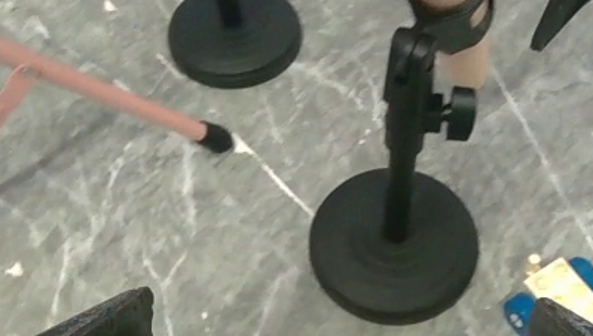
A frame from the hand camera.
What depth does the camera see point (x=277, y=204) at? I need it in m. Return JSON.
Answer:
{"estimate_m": 0.465}
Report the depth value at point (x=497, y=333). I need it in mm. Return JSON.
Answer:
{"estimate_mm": 395}
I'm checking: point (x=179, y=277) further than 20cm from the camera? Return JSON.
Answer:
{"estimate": true}
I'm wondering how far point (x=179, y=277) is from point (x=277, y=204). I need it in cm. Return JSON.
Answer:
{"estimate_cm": 8.5}
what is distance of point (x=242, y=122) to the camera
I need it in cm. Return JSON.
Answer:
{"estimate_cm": 50.9}
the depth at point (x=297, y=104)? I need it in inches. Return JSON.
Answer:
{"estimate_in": 20.3}
